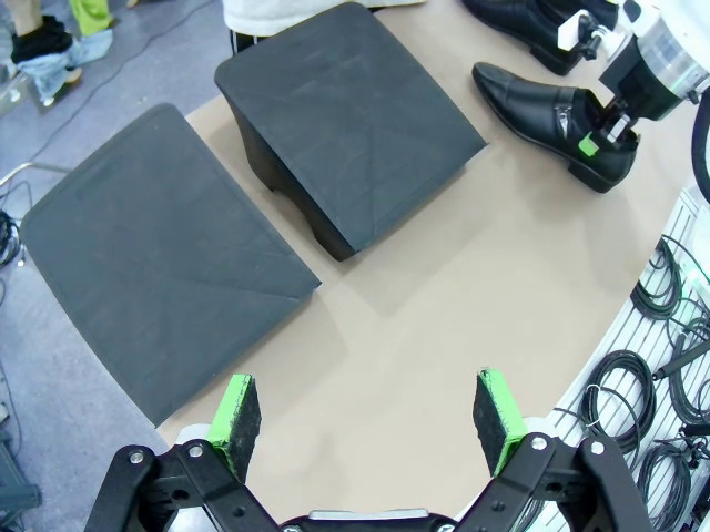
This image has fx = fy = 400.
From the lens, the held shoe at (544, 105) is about 470 mm away.
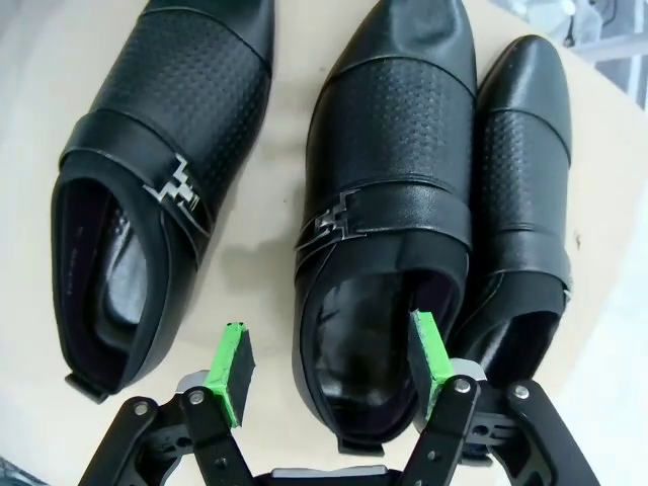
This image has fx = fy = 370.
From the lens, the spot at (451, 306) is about 156 mm away.
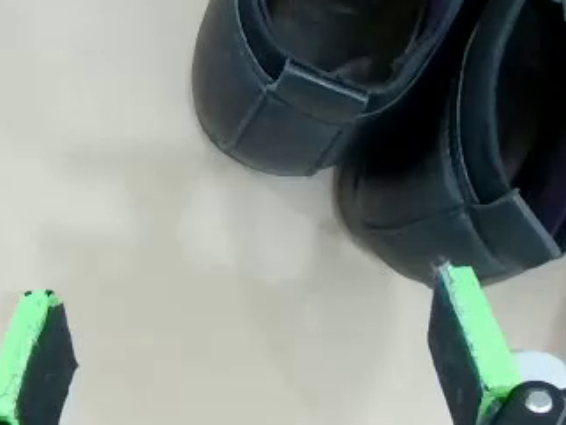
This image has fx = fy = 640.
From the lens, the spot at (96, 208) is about 240 mm away.
